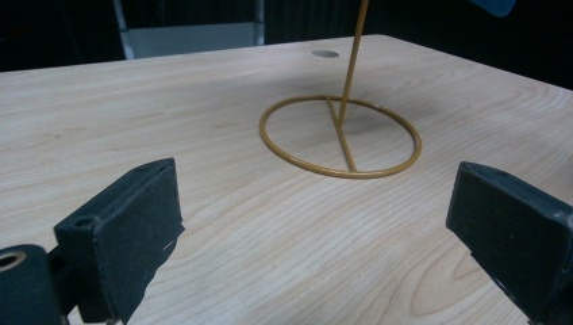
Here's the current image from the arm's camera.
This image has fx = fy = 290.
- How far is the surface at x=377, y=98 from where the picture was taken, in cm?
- 37.8 centimeters.
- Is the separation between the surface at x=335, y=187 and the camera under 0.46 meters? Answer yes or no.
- Yes.
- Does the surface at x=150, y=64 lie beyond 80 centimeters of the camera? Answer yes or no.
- No.
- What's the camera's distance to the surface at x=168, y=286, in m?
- 0.152 meters.
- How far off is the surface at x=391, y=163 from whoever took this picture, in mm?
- 258 millimeters.
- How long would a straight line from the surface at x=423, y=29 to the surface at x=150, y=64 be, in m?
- 1.586 meters.
